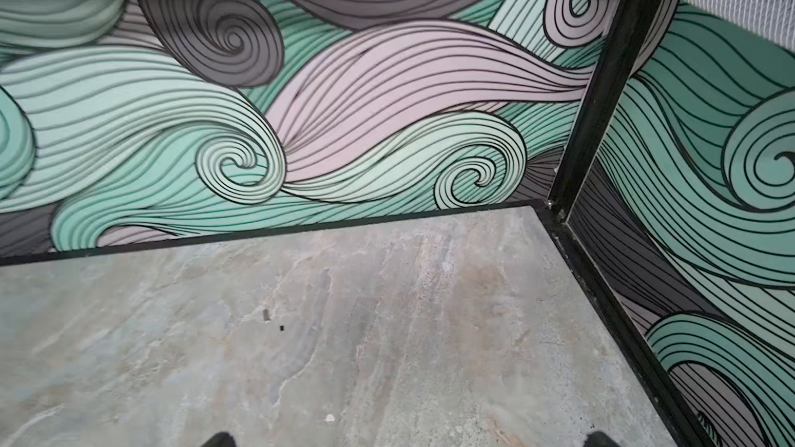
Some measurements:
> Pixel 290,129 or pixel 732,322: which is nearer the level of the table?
pixel 732,322
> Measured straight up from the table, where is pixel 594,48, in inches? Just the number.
7.7
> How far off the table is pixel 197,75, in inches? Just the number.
7.4
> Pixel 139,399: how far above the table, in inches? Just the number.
0.0
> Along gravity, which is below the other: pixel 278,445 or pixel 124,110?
pixel 278,445
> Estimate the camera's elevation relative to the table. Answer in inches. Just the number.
13.5
